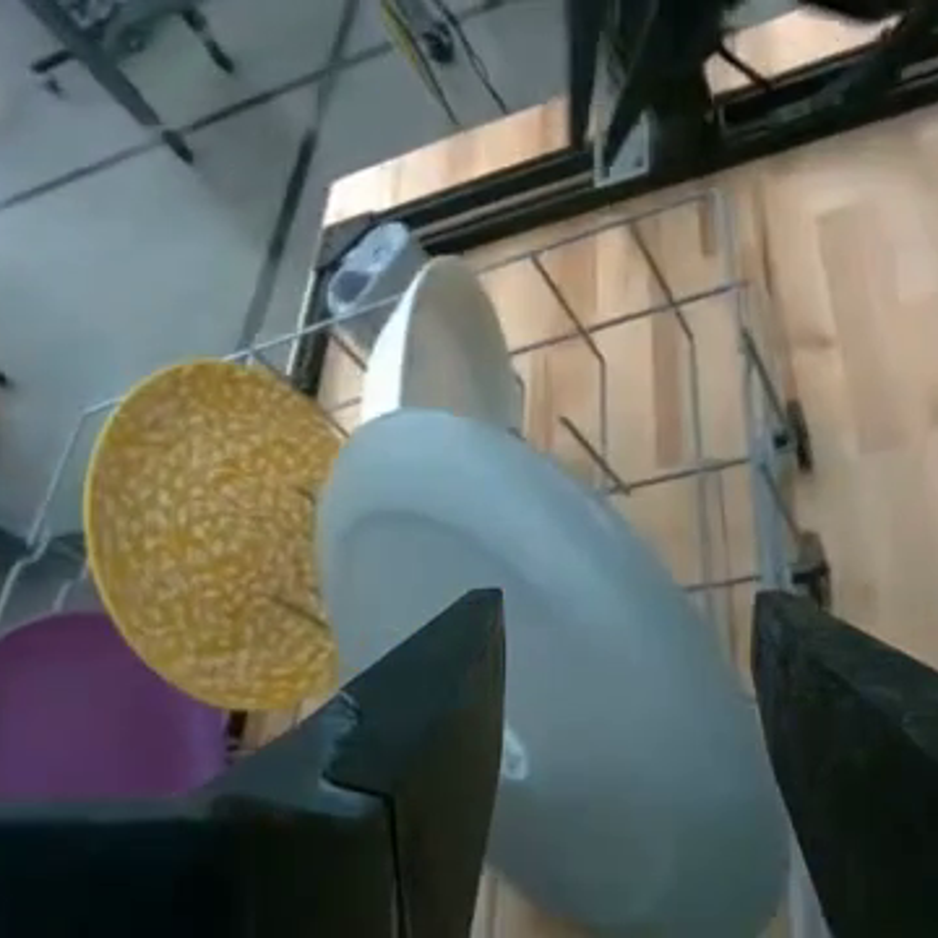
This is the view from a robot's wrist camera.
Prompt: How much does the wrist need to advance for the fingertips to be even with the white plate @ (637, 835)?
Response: 0.123 m

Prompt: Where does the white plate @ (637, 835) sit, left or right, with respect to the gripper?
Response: Right

